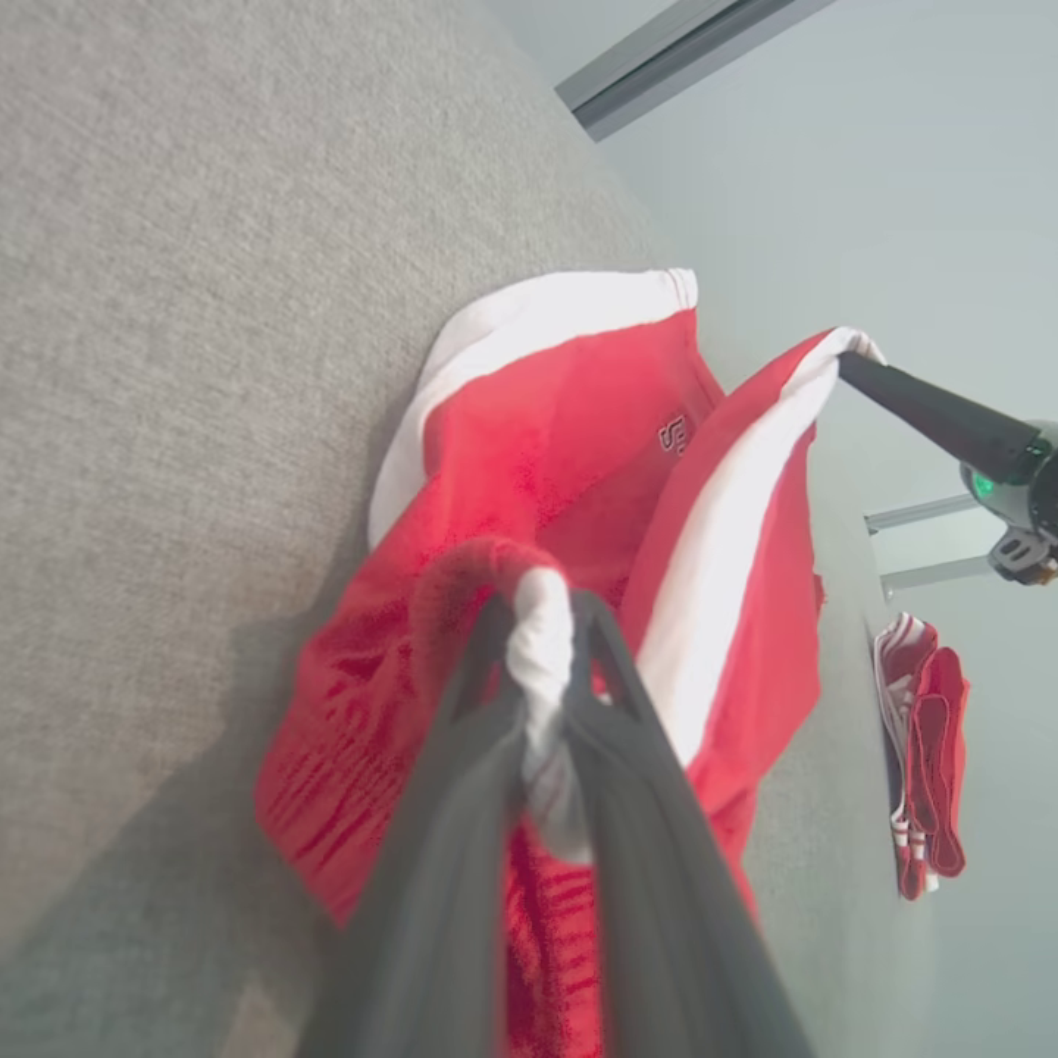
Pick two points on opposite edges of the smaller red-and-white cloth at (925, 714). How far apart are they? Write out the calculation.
Physical size ≈ 17.1 cm
Edges: (915, 618), (943, 878)
Size in pixels = √((943 − 915)² + (878 − 618)²) = 262 px
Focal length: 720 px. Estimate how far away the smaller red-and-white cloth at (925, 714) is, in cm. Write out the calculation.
Depth = focal length × physical size ÷ size in pixels = 720 × 17.1 ÷ 262 = 47.0 cm
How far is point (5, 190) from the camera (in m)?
0.106
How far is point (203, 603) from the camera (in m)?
0.118
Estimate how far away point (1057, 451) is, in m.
0.272
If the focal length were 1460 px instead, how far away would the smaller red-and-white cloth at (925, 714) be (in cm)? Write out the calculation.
Depth = focal length × physical size ÷ size in pixels = 1460 × 17.1 ÷ 262 = 95.3 cm
